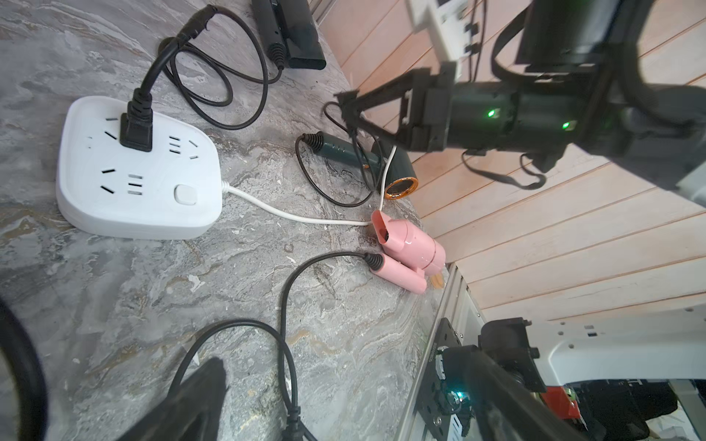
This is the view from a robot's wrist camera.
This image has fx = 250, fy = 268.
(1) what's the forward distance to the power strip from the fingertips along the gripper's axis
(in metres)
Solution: 0.100 metres.
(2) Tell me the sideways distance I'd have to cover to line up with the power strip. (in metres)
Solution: Left by 0.149 metres.
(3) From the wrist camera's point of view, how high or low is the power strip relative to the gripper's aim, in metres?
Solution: Up by 0.029 metres.
